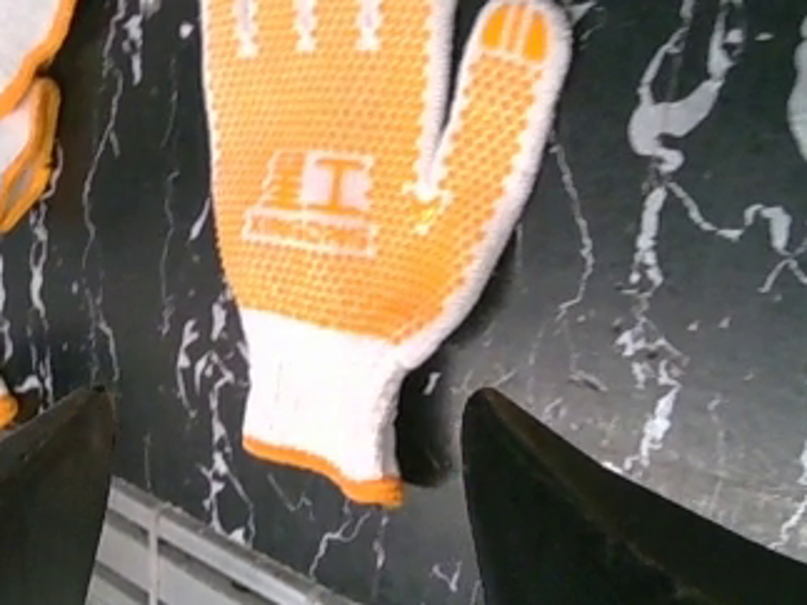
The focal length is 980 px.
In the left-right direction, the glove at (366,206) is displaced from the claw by 2.2 cm to the right.
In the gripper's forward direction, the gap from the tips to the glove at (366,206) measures 14.1 cm.
